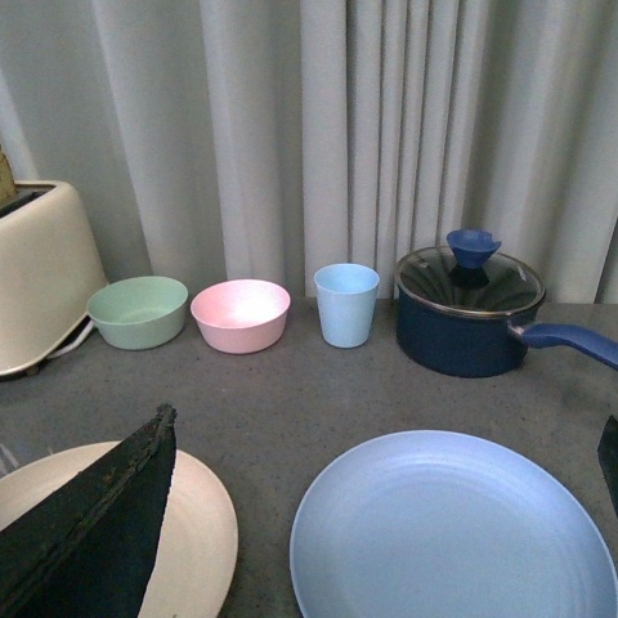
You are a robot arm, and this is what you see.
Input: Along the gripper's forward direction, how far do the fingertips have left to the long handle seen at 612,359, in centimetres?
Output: 29.8 cm
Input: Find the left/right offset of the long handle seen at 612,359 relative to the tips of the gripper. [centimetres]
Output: right by 23.2 cm
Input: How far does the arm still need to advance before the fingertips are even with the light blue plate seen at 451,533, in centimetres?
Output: 18.0 cm
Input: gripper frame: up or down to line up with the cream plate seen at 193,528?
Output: down
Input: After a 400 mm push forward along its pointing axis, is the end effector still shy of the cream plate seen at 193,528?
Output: no
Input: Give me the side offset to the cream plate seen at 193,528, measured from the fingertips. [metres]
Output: left by 0.119 m
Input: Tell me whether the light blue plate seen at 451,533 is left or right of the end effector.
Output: right
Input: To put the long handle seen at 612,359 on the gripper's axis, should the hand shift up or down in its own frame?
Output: down
